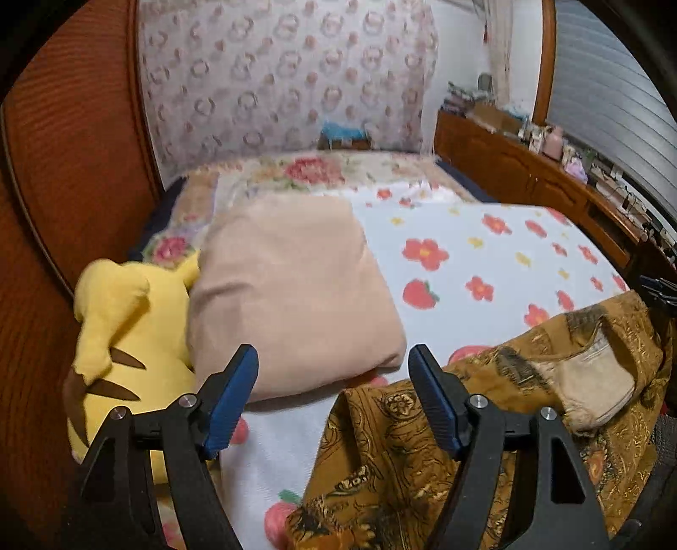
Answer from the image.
Question: I'm trying to tell which is farther from the camera, point (267, 341) or point (371, 129).
Answer: point (371, 129)

Question: For this image, determine the depth of point (151, 372). I need it in m. A rough figure will do.
Answer: 0.28 m

Question: How far back from the lens is point (416, 135)? I need it in m. A rough figure will do.
Answer: 1.82 m

